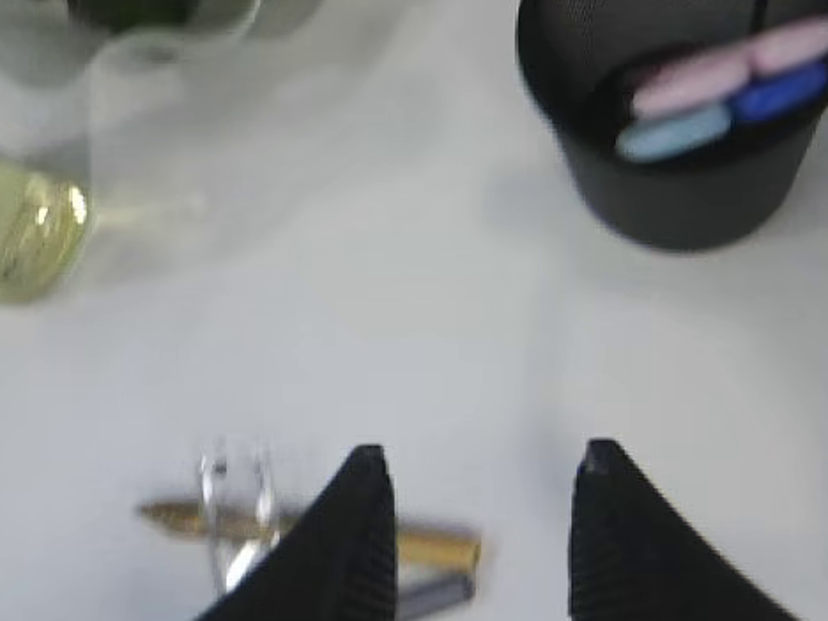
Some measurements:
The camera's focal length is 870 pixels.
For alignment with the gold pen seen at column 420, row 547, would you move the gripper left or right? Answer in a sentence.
I'm going with left.
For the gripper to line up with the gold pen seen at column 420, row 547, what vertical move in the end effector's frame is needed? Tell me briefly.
13.2 cm down in the wrist view.
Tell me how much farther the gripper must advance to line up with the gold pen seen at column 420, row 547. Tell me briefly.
Roughly 13.5 cm ahead of the tips.
